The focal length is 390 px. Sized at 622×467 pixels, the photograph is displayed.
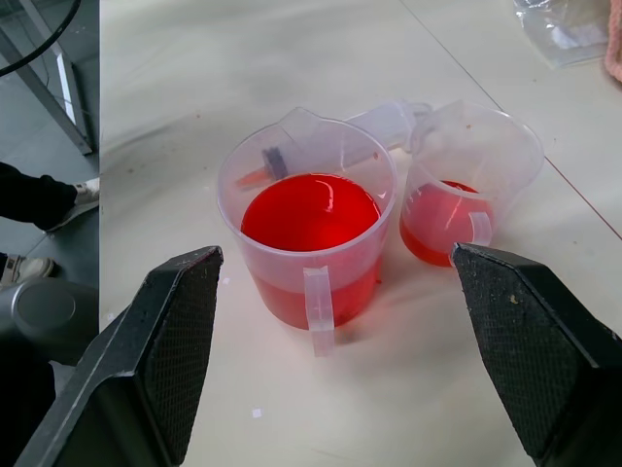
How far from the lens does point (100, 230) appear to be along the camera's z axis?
0.315 meters

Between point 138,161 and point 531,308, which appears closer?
point 531,308

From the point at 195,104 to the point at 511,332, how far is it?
0.383 metres

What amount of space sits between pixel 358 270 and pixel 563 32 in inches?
16.53

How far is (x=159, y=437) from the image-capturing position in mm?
62

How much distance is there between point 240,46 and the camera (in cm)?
44.7

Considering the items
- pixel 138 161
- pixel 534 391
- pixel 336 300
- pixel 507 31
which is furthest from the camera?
pixel 507 31

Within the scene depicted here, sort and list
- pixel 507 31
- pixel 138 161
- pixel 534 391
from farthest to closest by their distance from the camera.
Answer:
pixel 507 31
pixel 138 161
pixel 534 391

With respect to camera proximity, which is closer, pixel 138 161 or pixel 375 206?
pixel 375 206

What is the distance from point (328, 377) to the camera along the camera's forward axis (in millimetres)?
236

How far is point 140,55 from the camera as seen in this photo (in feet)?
1.488

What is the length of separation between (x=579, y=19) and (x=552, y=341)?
0.518 metres

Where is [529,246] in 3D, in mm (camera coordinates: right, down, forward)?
(163, 11, 282)

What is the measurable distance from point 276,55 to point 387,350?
342 mm

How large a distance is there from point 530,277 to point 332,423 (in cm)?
18.3

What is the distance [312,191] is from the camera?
24.6 cm

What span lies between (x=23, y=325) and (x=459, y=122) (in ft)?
1.468

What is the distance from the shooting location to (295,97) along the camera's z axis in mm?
388

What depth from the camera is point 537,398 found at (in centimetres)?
6.8

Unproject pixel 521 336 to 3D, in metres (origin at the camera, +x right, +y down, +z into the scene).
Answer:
(0.041, 0.020, 0.073)

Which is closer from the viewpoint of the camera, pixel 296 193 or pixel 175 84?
pixel 296 193

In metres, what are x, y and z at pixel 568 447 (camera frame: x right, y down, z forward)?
(0.043, 0.036, 0.063)

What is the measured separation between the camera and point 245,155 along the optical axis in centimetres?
22.1
